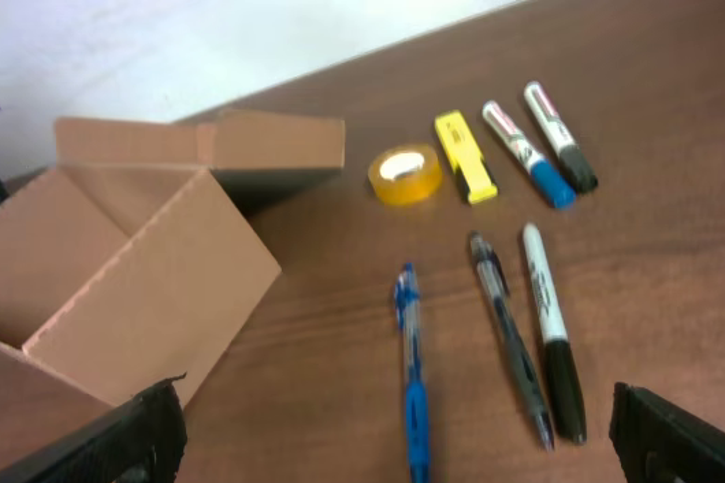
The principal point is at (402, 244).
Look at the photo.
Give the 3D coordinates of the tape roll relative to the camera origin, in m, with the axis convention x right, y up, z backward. (0.002, 0.058, -0.359)
